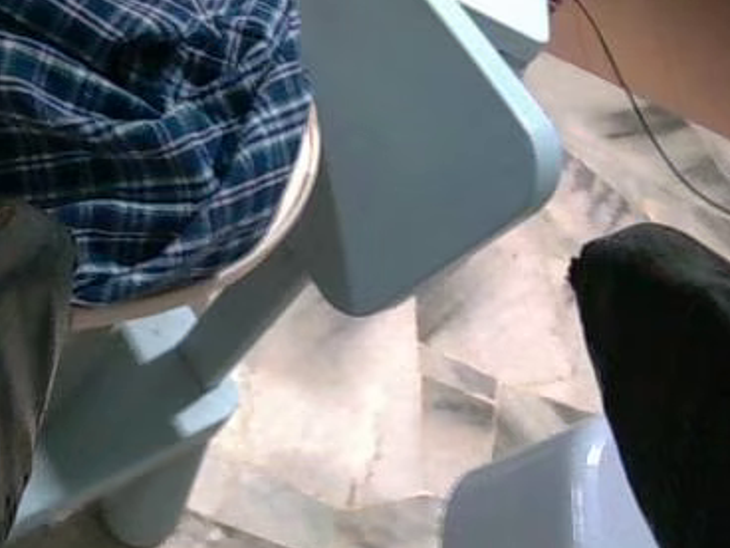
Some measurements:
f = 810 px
how far away is the surface at column 141, row 241 from the camera in this shot
About 30.2 centimetres.
Let me know the depth of the surface at column 439, row 90.
About 42.7 centimetres.
What's the straight distance from the surface at column 86, row 147 over to the surface at column 141, row 241?
About 4.1 centimetres.
